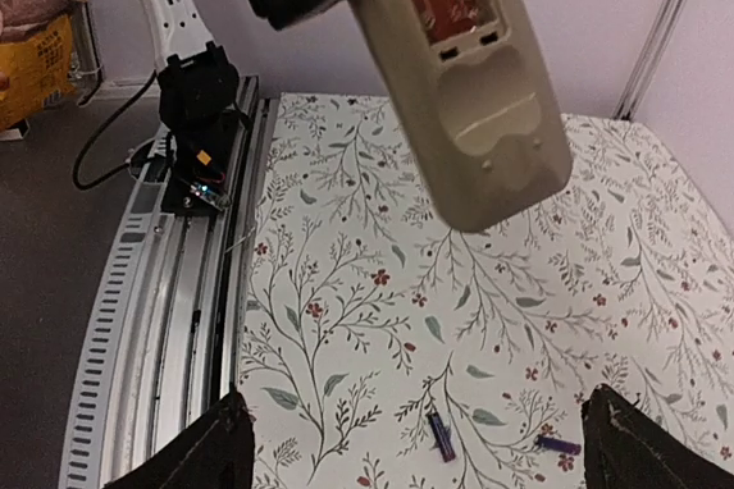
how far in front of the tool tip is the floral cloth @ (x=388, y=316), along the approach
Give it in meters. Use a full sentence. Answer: Along where the gripper points, the separation between its tips and the floral cloth @ (x=388, y=316) is 0.254m.
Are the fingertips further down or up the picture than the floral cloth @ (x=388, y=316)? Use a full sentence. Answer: In the picture, the fingertips appear further down.
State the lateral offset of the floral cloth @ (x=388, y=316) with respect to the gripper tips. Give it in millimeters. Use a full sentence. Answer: Lining my fingers up with the floral cloth @ (x=388, y=316) takes a sideways move of 22mm left.
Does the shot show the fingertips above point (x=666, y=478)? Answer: Yes.
